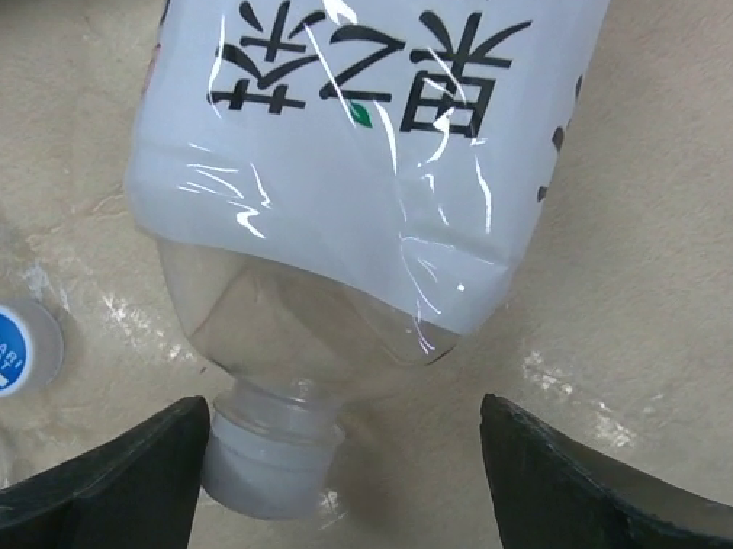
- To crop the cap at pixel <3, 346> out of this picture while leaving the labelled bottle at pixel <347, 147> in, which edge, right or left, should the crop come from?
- Left.
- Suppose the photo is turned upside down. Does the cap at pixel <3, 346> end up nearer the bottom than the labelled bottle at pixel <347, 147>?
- No.
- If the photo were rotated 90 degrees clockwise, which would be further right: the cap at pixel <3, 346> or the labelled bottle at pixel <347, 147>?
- The labelled bottle.
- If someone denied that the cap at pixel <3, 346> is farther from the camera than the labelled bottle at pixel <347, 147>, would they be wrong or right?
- Wrong.
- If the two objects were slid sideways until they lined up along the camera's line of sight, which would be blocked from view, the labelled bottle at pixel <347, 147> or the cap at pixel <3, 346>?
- The cap.
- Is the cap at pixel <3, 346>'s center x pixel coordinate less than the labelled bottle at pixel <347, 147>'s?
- Yes.
